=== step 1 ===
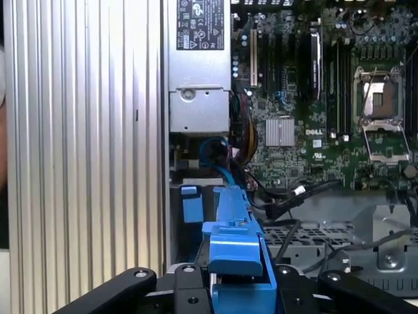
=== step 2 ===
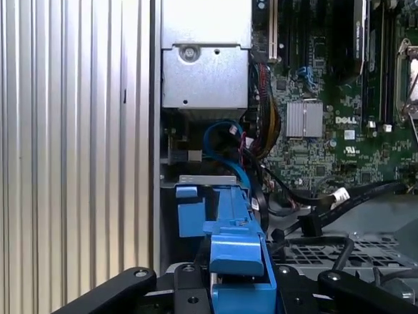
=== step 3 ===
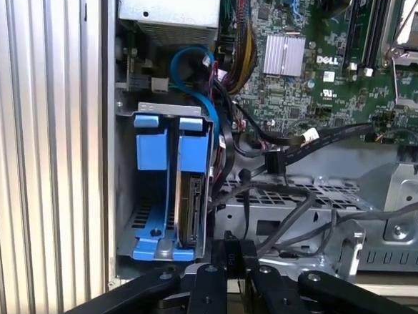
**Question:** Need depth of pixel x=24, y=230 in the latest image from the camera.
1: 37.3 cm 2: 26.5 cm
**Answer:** 1: 37.3 cm

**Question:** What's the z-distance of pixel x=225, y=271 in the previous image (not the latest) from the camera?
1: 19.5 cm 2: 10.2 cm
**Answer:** 2: 10.2 cm

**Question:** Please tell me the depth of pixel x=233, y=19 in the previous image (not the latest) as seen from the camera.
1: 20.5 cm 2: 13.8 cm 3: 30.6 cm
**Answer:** 1: 20.5 cm

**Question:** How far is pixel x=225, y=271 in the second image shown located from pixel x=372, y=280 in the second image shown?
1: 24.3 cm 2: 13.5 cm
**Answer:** 1: 24.3 cm

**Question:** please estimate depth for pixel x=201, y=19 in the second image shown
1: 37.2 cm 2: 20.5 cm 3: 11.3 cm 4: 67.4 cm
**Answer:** 2: 20.5 cm

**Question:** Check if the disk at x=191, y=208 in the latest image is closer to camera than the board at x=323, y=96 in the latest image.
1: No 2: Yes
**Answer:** 2: Yes

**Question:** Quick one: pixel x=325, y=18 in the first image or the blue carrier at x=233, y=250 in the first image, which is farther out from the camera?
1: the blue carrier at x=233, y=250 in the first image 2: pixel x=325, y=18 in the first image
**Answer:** 2: pixel x=325, y=18 in the first image

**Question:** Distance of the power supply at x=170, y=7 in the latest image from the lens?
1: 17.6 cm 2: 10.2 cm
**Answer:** 1: 17.6 cm

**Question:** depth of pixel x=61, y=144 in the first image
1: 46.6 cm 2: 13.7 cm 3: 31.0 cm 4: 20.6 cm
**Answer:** 1: 46.6 cm

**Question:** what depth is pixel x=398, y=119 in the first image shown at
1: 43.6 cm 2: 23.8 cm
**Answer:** 1: 43.6 cm

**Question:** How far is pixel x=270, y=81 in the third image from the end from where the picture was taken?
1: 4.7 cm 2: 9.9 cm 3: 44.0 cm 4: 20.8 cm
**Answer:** 3: 44.0 cm

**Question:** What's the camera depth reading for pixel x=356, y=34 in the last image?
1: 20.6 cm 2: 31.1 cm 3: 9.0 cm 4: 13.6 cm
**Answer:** 2: 31.1 cm

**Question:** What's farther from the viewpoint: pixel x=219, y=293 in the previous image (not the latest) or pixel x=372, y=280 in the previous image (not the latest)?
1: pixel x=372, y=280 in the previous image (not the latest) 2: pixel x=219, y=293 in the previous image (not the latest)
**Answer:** 1: pixel x=372, y=280 in the previous image (not the latest)

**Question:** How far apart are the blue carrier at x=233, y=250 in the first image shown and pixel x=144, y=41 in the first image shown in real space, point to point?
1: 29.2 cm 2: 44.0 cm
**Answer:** 2: 44.0 cm

